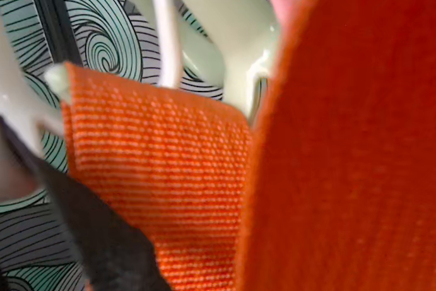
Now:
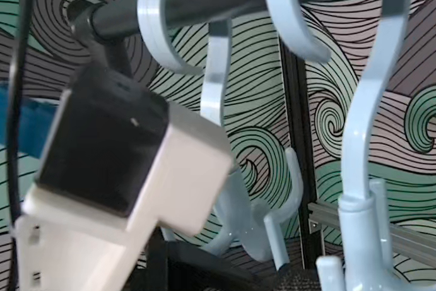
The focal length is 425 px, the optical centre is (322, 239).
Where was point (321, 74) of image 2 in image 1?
[82, 4]
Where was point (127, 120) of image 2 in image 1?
moved
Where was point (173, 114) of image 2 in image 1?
moved
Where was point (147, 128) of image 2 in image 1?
moved
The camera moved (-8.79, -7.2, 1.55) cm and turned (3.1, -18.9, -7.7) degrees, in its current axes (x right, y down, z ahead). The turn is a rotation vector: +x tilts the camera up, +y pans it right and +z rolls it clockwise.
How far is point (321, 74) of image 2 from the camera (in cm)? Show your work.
In image 1: (82, 4)
Lens distortion: small, but non-square pixels can throw off triangulation
Estimated depth ≈ 72.7 cm
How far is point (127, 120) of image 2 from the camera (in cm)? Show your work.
In image 1: it moved, so can't triangulate
Estimated depth ≈ 11.7 cm
